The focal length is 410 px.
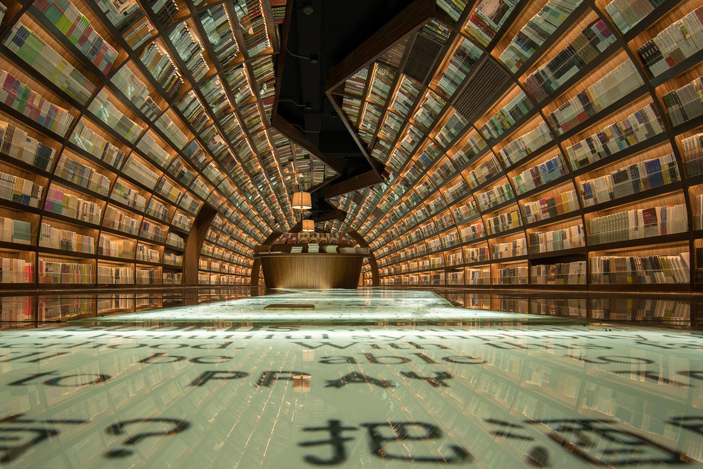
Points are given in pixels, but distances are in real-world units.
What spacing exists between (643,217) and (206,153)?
687 centimetres

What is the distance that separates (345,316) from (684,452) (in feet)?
5.51

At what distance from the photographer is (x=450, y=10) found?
4.86 metres

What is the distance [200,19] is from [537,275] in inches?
216

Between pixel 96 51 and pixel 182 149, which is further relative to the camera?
pixel 182 149

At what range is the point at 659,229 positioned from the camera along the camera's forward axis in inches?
169

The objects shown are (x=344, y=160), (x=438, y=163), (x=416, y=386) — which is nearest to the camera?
(x=416, y=386)

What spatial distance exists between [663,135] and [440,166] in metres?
4.28

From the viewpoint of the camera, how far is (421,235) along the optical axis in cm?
1185

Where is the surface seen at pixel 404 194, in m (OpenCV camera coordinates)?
(1.31, -0.98, 11.06)

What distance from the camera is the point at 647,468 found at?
37cm

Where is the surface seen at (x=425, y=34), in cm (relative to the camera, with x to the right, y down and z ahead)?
(84, -234, 526)

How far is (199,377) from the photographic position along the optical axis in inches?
27.2

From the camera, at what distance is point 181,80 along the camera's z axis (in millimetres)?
5609

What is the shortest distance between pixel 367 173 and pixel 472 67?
4937 millimetres

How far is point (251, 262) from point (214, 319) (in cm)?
1877

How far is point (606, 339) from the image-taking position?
1.30 metres

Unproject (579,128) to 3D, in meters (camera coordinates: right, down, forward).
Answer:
(2.46, -1.13, 4.92)

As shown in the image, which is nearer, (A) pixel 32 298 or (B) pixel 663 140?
(A) pixel 32 298

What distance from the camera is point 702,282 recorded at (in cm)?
386

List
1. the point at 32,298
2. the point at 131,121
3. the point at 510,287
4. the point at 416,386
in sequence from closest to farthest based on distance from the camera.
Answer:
1. the point at 416,386
2. the point at 32,298
3. the point at 131,121
4. the point at 510,287

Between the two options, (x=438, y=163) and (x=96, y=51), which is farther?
(x=438, y=163)

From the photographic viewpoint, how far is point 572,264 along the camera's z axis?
18.0 feet
